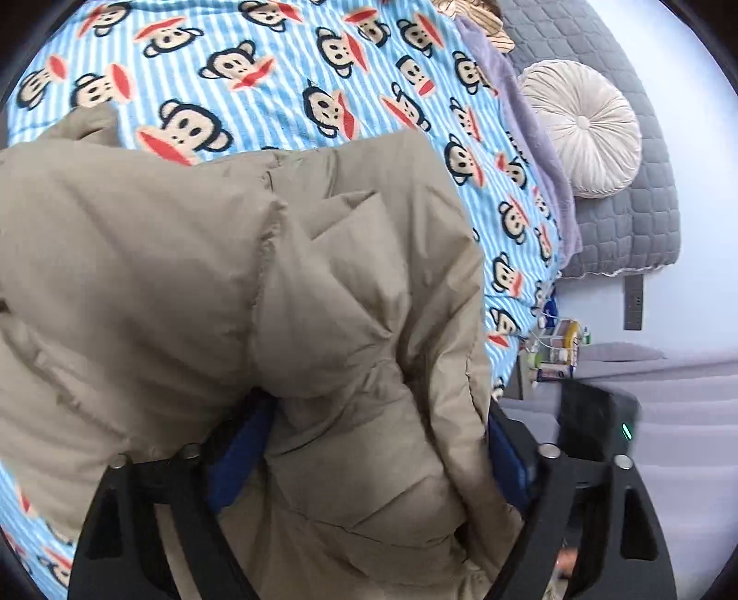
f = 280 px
Compare the depth of pixel (x=363, y=409) and pixel (x=562, y=198). Which is farther?
pixel (x=562, y=198)
Which object lies further away from the lens, pixel (x=503, y=231) or pixel (x=400, y=94)?
pixel (x=503, y=231)
Distance, pixel (x=182, y=457) to pixel (x=489, y=197)? Measure in inches. Digits only.
17.8
closer to camera: pixel (x=496, y=189) or pixel (x=182, y=457)?
pixel (x=182, y=457)
Please report the distance between the lens and pixel (x=489, y=197). Measure in inches. Digits only.
14.9
Q: distance between pixel (x=503, y=231) and pixel (x=562, y=198)? Measure in inches. Digits only.
11.6
